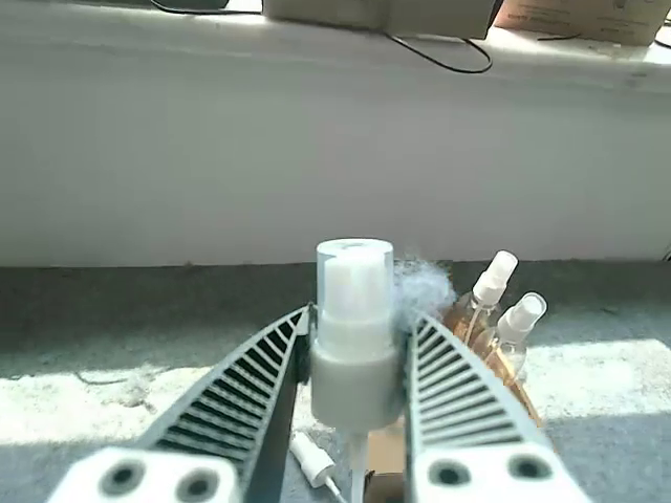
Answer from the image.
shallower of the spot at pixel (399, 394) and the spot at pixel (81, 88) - The spot at pixel (399, 394).
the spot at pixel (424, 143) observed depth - 49.6 centimeters.
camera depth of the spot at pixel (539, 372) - 48.4 centimeters.
